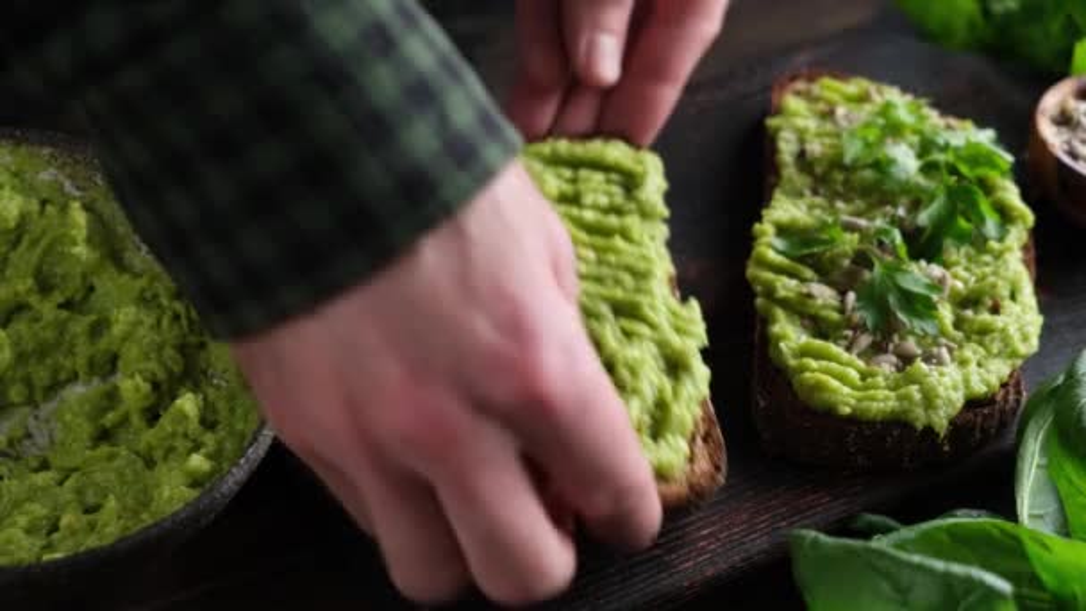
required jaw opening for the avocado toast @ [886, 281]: 3.2 inches
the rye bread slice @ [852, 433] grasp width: 3.5 inches
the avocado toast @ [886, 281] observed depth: 21.6 inches
